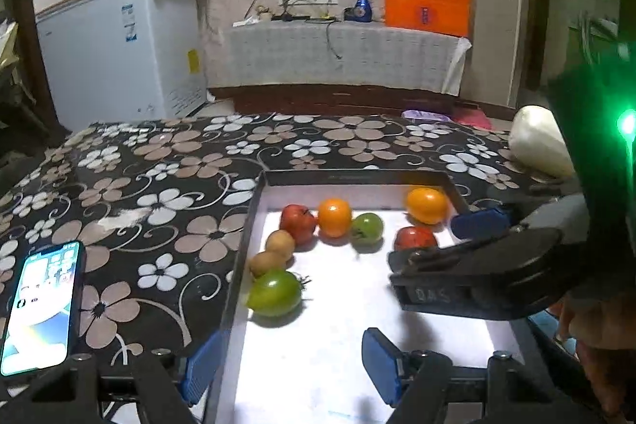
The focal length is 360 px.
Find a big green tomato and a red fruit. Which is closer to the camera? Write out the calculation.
Big green tomato: pixel (274, 292), depth ~ 23.1 cm
Red fruit: pixel (297, 222), depth ~ 28.5 cm
Comparison: 23.1 < 28.5
Closer to the camera: big green tomato
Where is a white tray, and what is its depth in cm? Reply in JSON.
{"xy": [332, 363], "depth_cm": 21.3}
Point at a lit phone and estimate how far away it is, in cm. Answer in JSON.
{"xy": [41, 308], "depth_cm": 24.3}
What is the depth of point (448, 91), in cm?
154.7
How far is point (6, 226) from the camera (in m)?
0.365
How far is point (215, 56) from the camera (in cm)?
200.6
